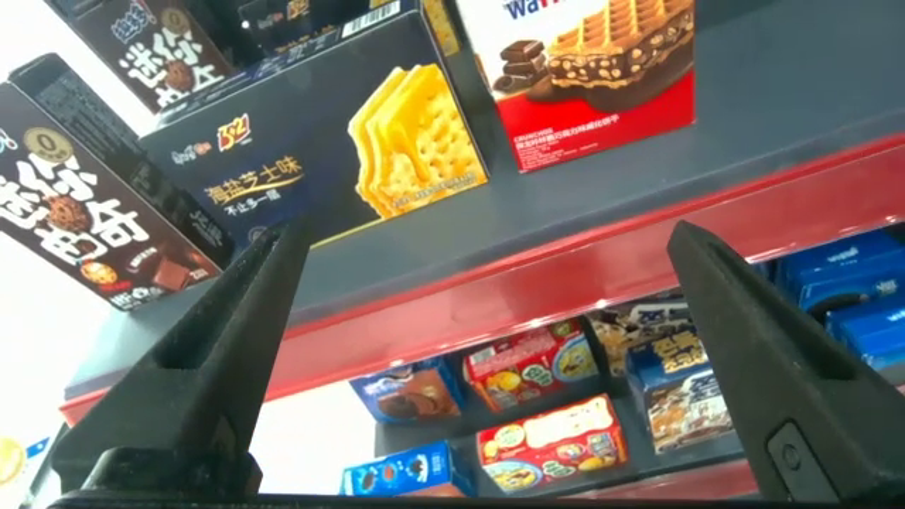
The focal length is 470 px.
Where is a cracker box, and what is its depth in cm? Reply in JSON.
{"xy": [563, 443], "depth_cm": 48.8}
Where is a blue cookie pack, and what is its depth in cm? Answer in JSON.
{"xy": [840, 275], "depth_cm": 45.9}
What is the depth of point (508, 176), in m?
0.280
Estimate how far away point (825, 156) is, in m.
0.214
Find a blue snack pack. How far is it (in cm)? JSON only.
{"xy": [413, 393], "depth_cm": 61.3}
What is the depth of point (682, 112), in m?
0.249
